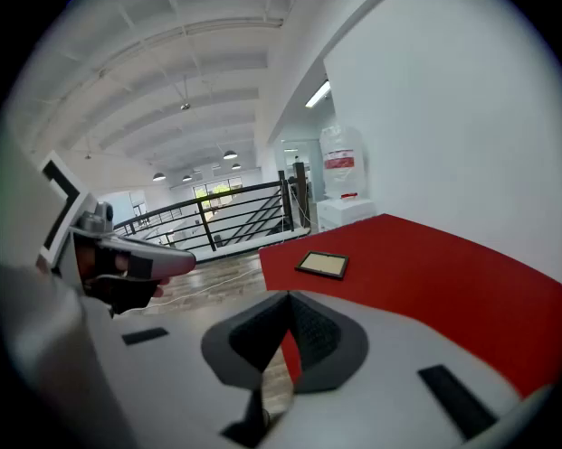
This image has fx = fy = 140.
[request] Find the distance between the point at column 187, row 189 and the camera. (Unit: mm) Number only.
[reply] 5283
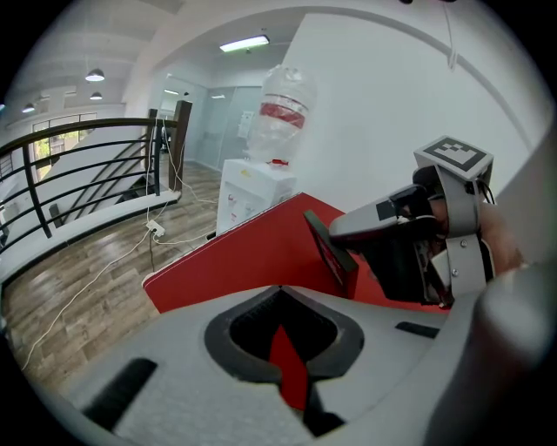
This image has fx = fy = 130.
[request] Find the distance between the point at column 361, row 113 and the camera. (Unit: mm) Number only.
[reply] 517
